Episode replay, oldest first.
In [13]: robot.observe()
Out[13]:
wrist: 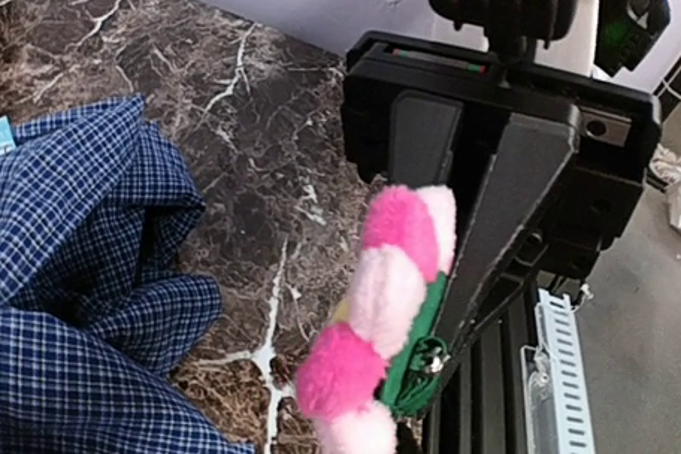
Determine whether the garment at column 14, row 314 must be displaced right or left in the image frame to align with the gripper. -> right
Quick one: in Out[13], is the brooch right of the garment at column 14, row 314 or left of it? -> right
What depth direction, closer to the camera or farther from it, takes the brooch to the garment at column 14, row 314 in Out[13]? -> farther
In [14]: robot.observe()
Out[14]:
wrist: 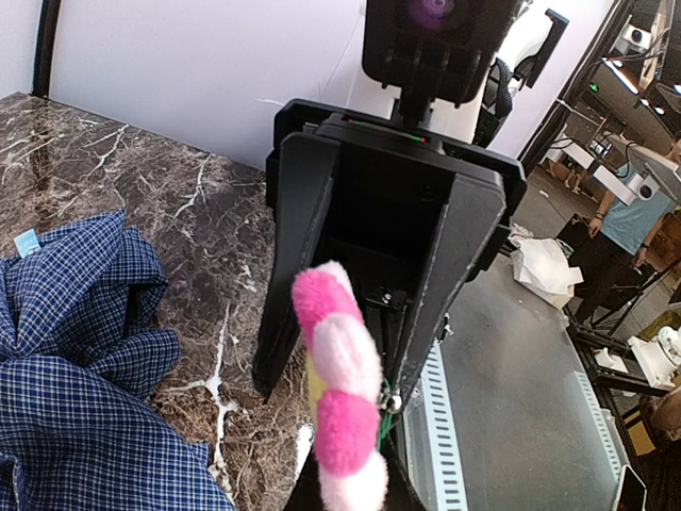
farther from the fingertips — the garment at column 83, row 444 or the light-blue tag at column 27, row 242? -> the light-blue tag
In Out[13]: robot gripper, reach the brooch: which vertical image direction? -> up
